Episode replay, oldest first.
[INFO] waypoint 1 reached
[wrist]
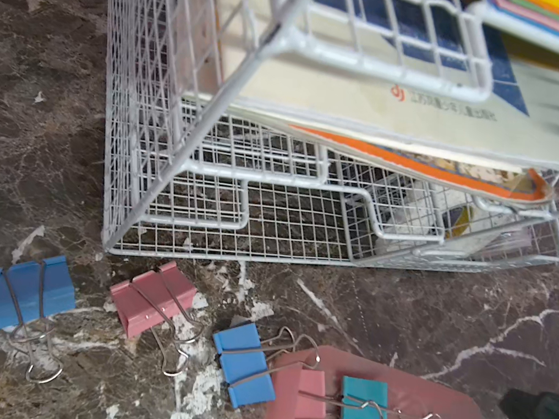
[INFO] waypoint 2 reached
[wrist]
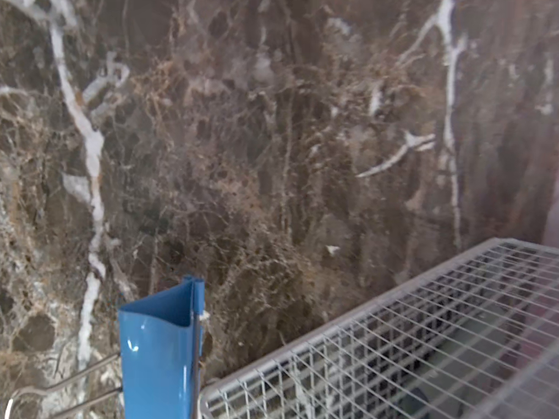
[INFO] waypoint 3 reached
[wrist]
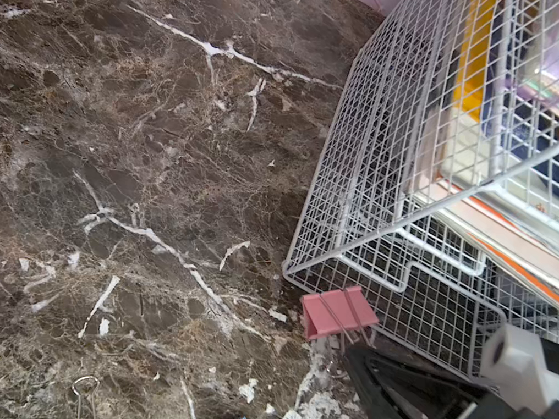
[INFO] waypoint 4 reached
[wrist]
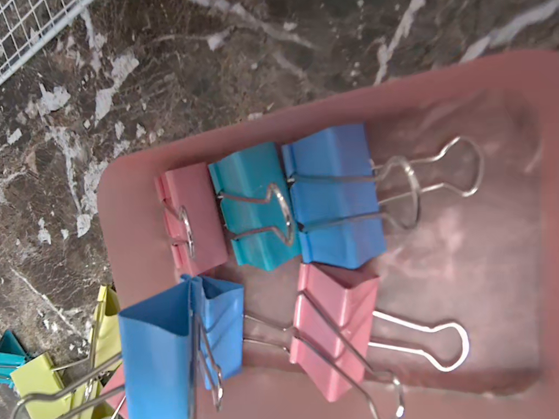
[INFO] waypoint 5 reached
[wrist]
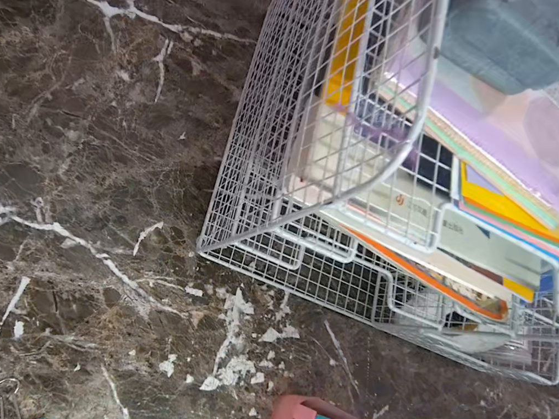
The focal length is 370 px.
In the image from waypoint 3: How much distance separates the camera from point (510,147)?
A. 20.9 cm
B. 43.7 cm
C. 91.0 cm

A

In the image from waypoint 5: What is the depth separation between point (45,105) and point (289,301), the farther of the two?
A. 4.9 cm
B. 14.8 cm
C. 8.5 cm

C

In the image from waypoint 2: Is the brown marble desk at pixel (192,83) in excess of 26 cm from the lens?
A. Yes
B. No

B

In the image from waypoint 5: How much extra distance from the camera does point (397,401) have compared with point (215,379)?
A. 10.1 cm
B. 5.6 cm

A

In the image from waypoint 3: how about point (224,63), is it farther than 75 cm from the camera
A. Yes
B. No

B

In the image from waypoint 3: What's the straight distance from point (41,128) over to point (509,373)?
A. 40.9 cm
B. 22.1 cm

A

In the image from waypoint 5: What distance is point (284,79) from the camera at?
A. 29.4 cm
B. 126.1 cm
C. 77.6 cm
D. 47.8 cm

A

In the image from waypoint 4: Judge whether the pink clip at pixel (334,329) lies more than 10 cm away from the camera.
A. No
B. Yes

B

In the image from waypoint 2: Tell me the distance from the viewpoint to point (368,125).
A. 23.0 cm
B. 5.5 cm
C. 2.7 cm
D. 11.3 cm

A

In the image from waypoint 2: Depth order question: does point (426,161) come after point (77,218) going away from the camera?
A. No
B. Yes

B

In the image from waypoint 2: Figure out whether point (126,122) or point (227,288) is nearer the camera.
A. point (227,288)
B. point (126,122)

B

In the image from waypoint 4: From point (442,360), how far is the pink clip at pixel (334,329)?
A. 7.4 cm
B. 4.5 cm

B

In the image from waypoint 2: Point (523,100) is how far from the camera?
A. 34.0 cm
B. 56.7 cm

A

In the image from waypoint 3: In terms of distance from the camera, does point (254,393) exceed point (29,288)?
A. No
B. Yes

B

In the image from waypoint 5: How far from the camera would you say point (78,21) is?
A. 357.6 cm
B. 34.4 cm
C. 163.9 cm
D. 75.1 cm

B

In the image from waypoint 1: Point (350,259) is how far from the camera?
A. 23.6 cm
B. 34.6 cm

B

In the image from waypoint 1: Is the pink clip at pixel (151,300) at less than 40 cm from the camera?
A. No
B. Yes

B

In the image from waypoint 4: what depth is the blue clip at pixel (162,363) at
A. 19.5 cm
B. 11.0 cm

B

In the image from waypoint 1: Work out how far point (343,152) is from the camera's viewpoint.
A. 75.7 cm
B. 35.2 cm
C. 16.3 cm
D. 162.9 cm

C

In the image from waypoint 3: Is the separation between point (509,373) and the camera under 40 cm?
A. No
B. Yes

B

